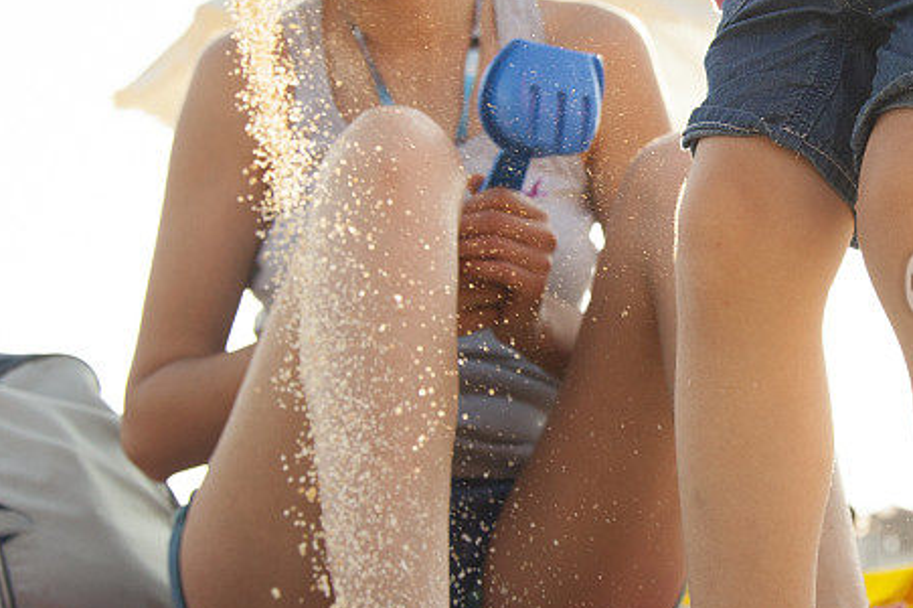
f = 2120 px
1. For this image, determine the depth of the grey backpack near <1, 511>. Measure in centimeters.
238.7 centimeters
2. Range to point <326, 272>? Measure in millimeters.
1721 millimeters
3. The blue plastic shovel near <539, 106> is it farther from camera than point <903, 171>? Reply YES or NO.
YES
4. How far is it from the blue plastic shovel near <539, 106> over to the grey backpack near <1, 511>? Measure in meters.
0.897 meters
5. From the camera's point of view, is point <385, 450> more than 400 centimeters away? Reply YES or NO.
NO
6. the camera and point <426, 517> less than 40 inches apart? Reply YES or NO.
NO
